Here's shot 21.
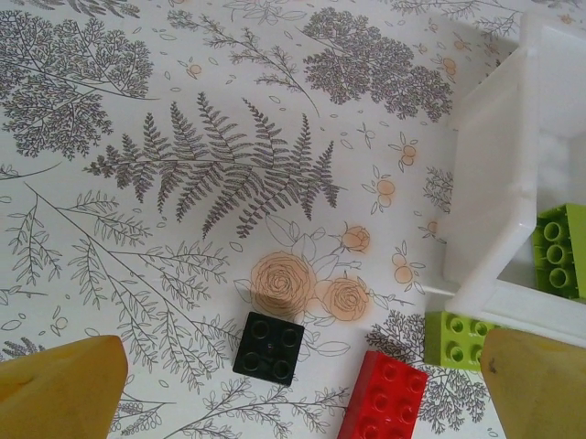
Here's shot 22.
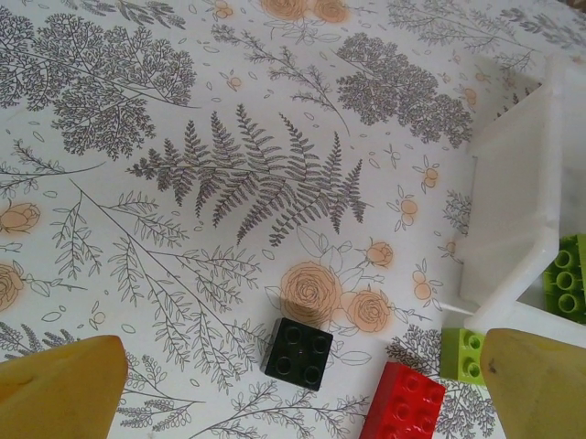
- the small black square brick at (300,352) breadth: 0.034 m
